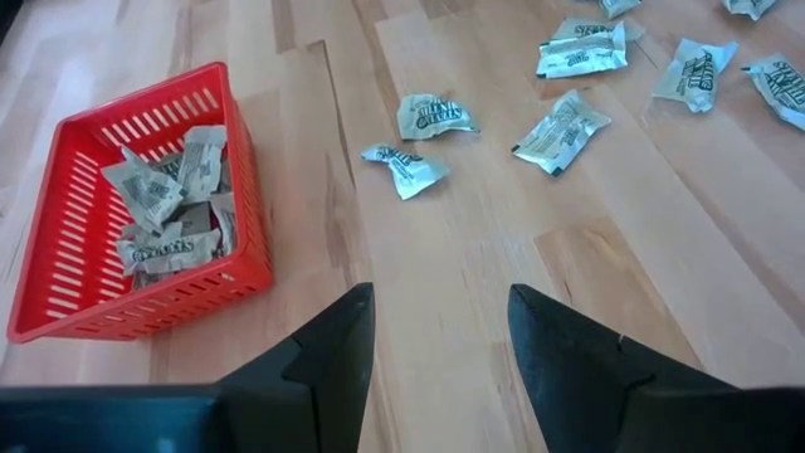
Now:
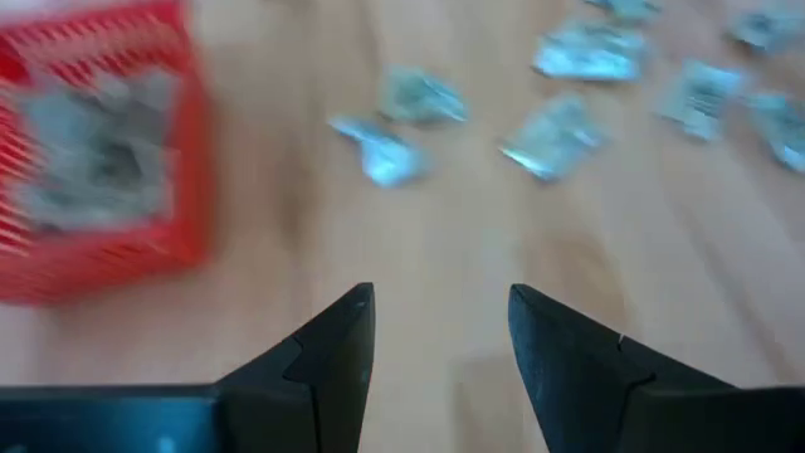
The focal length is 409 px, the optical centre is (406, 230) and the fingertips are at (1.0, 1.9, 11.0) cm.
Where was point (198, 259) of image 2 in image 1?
[265, 285]
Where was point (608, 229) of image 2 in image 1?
[619, 210]
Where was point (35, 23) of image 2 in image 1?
[116, 110]
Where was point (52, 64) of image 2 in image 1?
[130, 142]
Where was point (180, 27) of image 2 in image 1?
[228, 93]
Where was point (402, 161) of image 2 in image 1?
[425, 177]
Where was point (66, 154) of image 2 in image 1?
[148, 213]
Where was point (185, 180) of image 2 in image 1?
[243, 218]
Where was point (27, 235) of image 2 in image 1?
[125, 283]
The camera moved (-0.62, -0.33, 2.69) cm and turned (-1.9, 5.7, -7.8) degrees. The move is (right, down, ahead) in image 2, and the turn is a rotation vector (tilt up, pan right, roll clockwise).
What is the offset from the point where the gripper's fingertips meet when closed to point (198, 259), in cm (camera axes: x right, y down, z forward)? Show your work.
In image 1: (265, 285)
Lens distortion: small, but the point shifts too little to triangulate reliably
Depth by eye ≈ 18.7 cm
Right of the camera = (x - centre x) * depth / focal length = (198 - 406) * 18.7 / 409 = -9.5 cm
Down from the camera = (y - centre y) * depth / focal length = (259 - 230) * 18.7 / 409 = 1.3 cm
Offset = (right, down, depth) - fingertips = (-9.5, 1.3, 18.7) - (1.0, 1.9, 11.0) = (-10.5, -0.6, 7.7) cm
Between the fingers? no
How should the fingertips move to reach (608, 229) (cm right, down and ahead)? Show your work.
In image 1: (619, 210)
Lens distortion: small
Corrected for the turn = (619, 210) rotated by (1.9, -5.7, 7.8) degrees = (572, 223)
Disparity in x = 572 - 608 = -36 px
Pixels from centre = 572 - 406 = 166 px
Depth = (focal length * move right - pixels from centre * move ahead) / disparity = (409 * (-0.62) - 166 * 2.69) / (-36) = (-253.58 - 446.54) / (-36) = -700.12 / (-36) = 19.4 cm
Right of the camera = (x - centre x) * depth / focal length = (608 - 406) * 19.4 / 409 = 9.6 cm
Down from the camera = (y - centre y) * depth / focal length = (229 - 230) * 19.4 / 409 = 0.0 cm
Offset = (right, down, depth) - fingertips = (9.6, 0.0, 19.4) - (1.0, 1.9, 11.0) = (8.6, -1.9, 8.4) cm
Between the fingers? no
